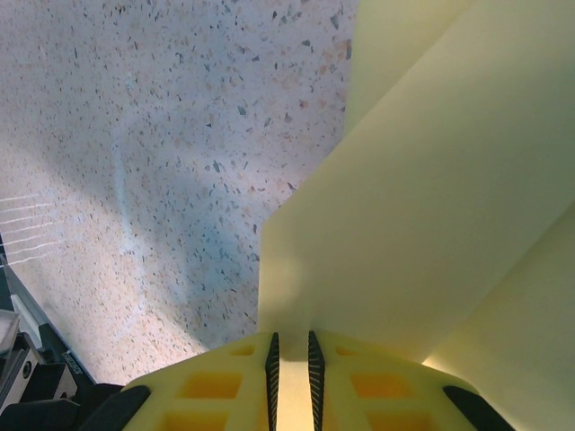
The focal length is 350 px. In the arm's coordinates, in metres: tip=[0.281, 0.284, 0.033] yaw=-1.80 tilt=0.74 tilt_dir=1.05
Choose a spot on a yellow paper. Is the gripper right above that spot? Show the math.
Yellow paper: at (514, 347)
Where the gripper would land: (302, 343)
Error right in the image: about 0.047 m
Error up in the image: about 0.012 m
Image right, in the arm's axes = (cos(yaw), sin(yaw)) = (cos(-1.80), sin(-1.80)) = (-0.227, -0.974)
Image up, in the arm's axes = (-sin(yaw), cos(yaw)) = (0.974, -0.227)
Move = error right * image right + error up * image up = 0.047 * (-0.227, -0.974) + 0.012 * (0.974, -0.227) = (0.001, -0.049) m
Goal = tip + move = (0.281, 0.284) + (0.001, -0.049) = (0.282, 0.235) m
Distance to move = sqrt(0.001^2 + (-0.049)^2) = 0.049 m
Lined up (within 0.02 m)? 0.049 >= 0.02, so no
